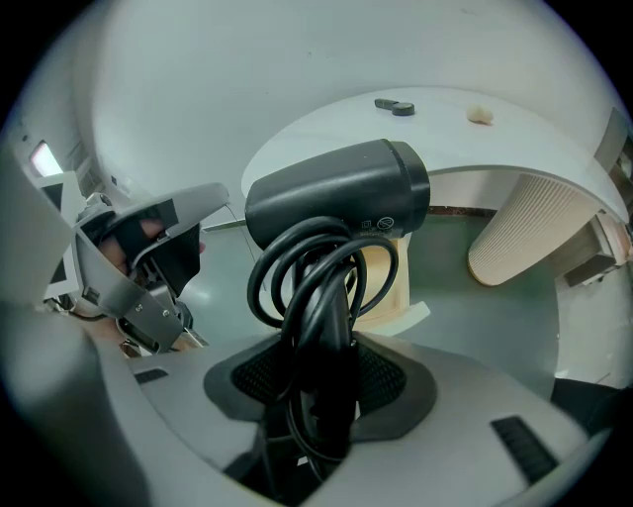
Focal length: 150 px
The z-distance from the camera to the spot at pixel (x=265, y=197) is 101 mm.
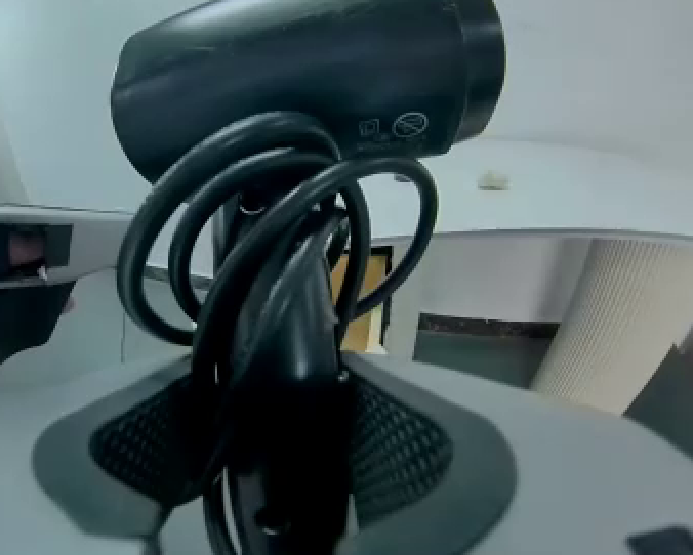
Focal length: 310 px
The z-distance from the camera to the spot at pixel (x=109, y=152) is 1182 mm.
